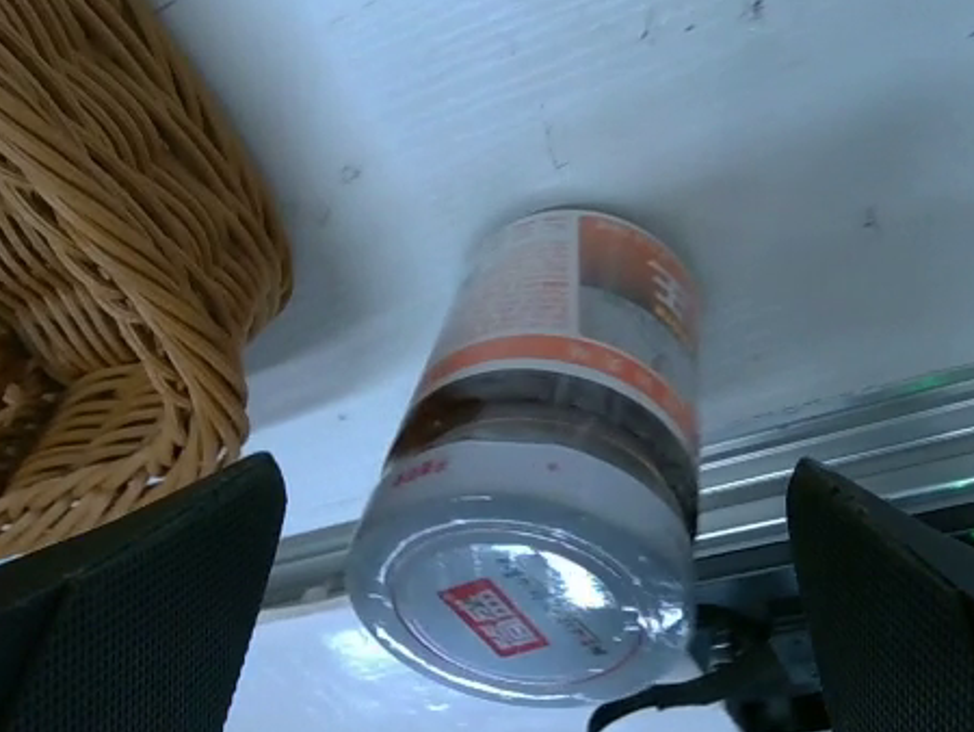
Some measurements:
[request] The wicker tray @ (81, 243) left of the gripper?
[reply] Yes.
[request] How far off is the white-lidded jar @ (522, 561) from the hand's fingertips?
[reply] 1.8cm.
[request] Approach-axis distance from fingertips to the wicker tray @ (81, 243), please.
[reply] 3.1cm.
